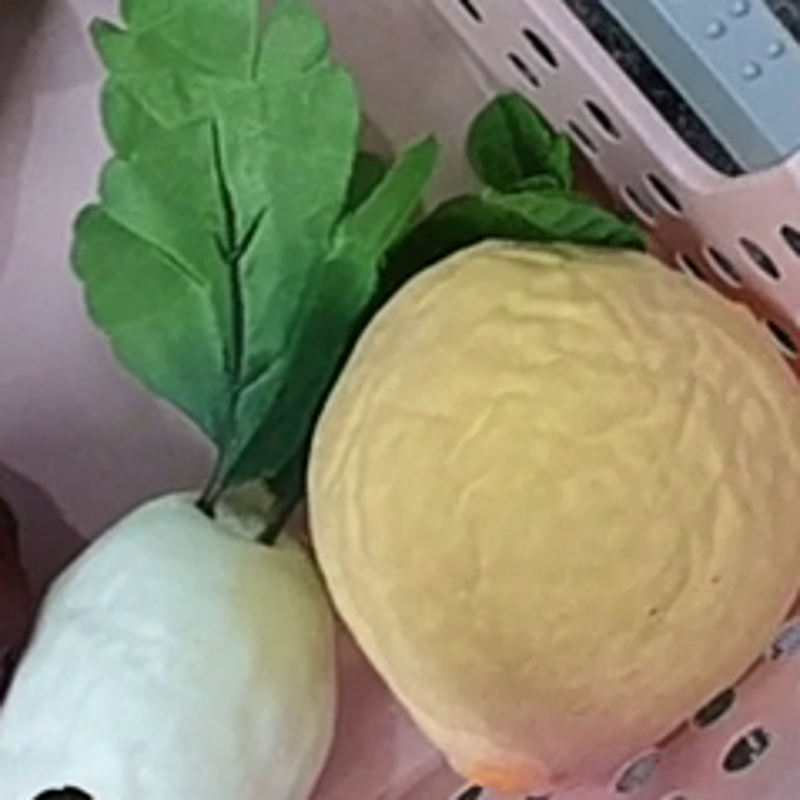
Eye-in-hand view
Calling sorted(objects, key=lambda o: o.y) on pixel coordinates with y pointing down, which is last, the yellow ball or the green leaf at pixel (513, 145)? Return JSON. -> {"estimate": "the yellow ball"}
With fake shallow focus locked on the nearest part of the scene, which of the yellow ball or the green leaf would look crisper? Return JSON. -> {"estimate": "the yellow ball"}
